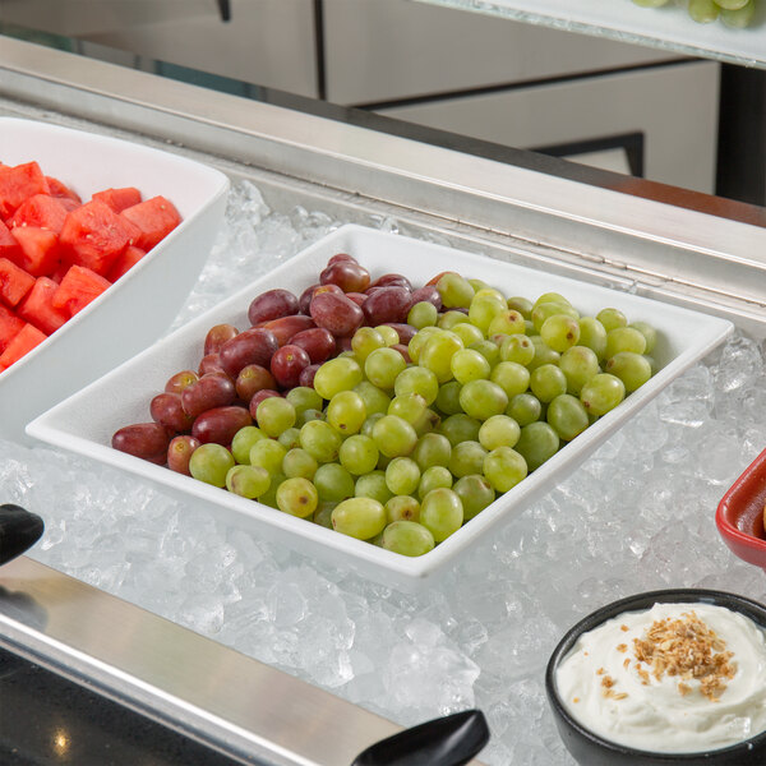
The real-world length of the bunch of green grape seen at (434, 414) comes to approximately nine inches.
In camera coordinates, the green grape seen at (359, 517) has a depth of thirty-two inches.
